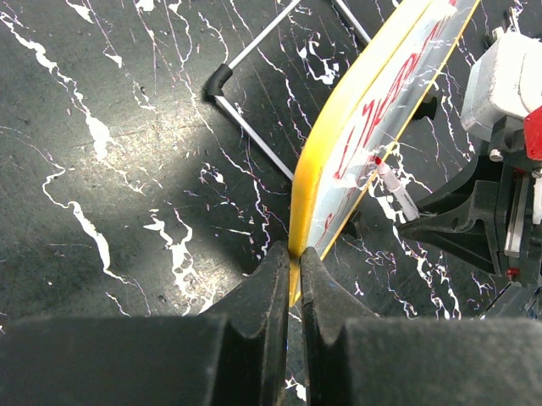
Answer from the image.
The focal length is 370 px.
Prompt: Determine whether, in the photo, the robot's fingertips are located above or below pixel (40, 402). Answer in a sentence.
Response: The robot's fingertips appear above pixel (40, 402) in the photo.

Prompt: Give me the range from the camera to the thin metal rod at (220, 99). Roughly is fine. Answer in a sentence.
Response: The distance between the lens and the thin metal rod at (220, 99) is 27 centimetres.

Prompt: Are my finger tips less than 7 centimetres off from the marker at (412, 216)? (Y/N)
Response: N

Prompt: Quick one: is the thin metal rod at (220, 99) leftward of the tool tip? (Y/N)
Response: Y

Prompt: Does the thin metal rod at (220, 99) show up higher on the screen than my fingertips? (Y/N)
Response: Y.

